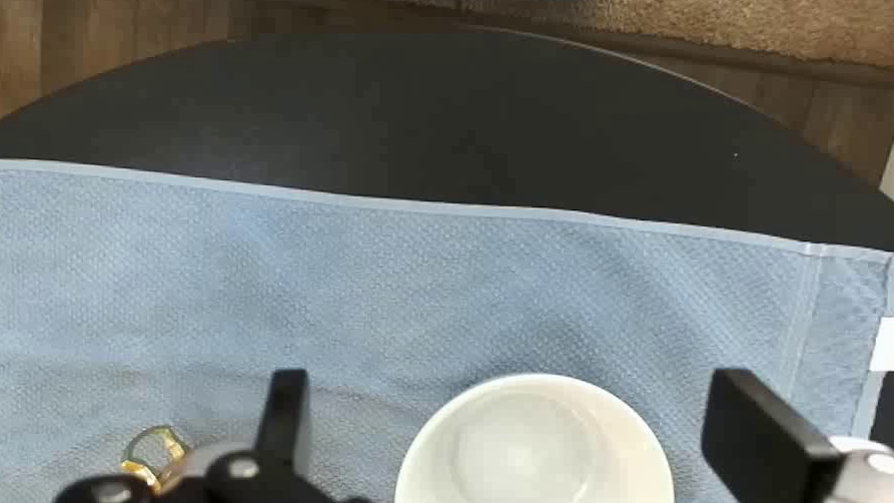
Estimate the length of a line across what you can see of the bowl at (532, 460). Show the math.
Actual size: about 15.4 cm
Edge pixels: (398, 470), (668, 463)
Size in the image = sqrt((668 - 398)^2 + (470 - 463)^2) = 270 px
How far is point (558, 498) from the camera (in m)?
0.488
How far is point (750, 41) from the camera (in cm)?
111.7
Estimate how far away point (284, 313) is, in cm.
48.7
